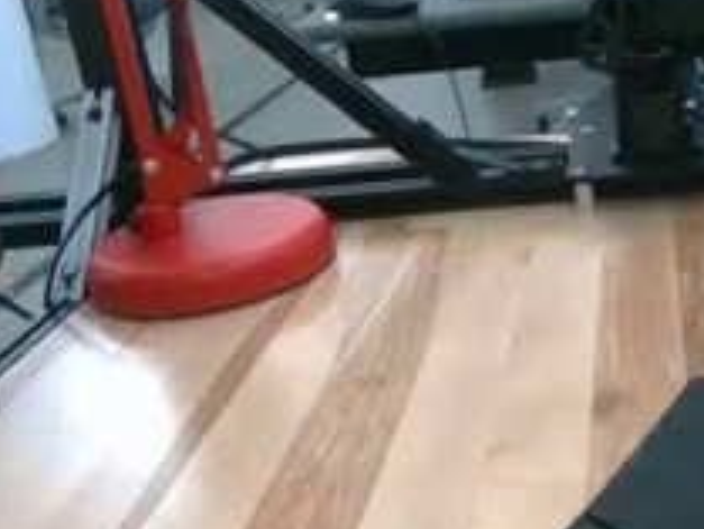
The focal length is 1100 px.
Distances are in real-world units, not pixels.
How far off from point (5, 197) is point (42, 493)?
46.9 centimetres

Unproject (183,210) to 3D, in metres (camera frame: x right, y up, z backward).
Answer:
(-0.105, 0.036, -0.776)

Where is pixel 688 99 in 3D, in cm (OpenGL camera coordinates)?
(22.7, 11.3, -71.8)

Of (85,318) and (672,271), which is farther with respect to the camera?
(85,318)

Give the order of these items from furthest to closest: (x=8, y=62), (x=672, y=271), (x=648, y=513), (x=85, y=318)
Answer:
1. (x=8, y=62)
2. (x=85, y=318)
3. (x=672, y=271)
4. (x=648, y=513)

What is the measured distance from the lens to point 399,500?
0.45 metres

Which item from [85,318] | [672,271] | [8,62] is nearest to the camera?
[672,271]

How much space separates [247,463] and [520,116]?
55.9cm

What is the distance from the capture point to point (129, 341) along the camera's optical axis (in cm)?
65.9

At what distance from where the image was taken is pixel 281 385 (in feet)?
1.87

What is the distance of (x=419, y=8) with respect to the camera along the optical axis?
119.8 cm

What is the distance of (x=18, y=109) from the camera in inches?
149.18

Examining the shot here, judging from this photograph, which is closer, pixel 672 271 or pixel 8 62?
pixel 672 271

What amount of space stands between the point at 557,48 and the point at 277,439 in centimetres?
77.2

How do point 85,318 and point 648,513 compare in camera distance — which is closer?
point 648,513

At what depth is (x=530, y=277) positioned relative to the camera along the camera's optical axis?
0.64m

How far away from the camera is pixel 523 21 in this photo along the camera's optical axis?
1.16m

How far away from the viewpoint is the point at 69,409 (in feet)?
1.93

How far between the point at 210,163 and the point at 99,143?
0.262ft

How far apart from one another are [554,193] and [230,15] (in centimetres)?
24.3

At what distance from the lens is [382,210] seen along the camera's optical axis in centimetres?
79.2

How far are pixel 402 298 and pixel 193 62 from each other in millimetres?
192

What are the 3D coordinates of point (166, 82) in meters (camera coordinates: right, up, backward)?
(-0.107, 0.112, -0.718)
